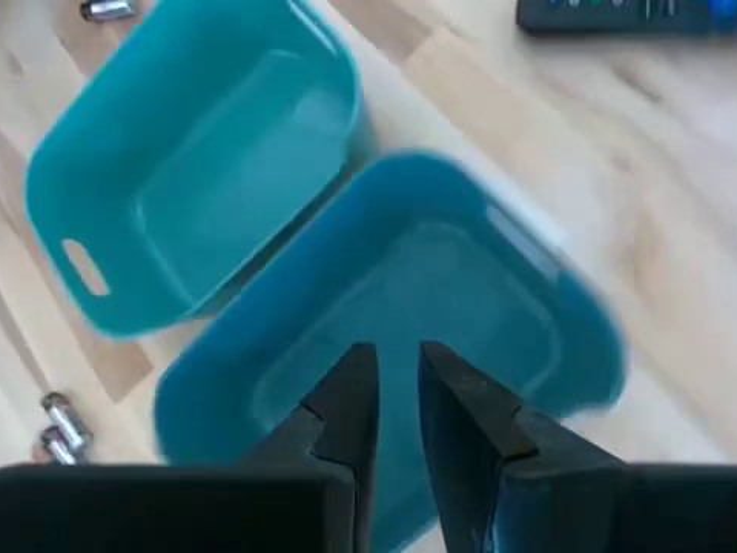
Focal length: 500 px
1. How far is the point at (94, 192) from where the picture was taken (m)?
0.33 metres
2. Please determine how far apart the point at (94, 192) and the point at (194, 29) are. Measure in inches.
5 inches
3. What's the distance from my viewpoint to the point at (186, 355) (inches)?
10 inches
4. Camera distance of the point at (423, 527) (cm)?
24 centimetres
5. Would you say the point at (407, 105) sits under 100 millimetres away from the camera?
nope
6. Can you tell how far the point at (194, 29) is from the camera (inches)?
12 inches
